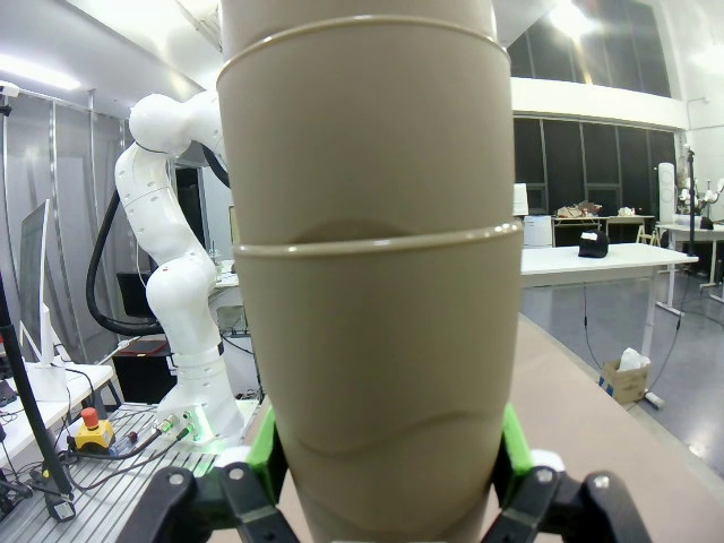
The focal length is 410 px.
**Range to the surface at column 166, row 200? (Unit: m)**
Looks like 0.725 meters.

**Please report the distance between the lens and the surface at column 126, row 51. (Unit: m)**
It's roughly 2.391 meters from the lens.

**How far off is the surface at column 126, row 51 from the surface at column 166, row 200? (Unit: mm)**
That's roughly 2761 millimeters.

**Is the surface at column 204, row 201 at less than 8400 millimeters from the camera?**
yes

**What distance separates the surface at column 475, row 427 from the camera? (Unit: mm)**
99 millimeters or so.

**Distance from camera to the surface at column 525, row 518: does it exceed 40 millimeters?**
yes

